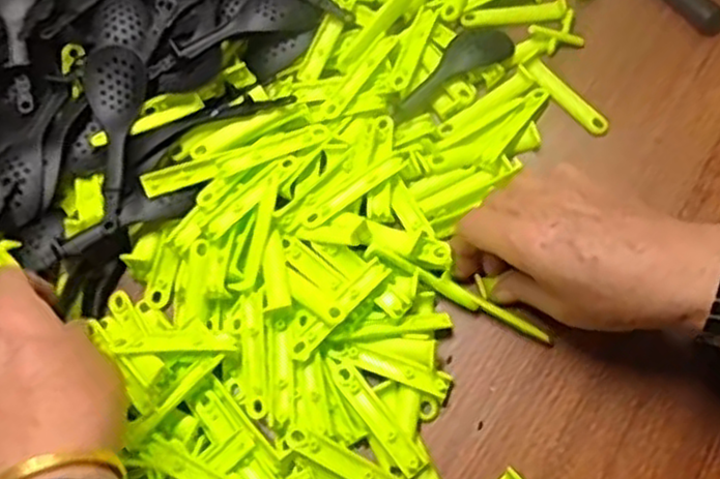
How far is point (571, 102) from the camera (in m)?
0.528
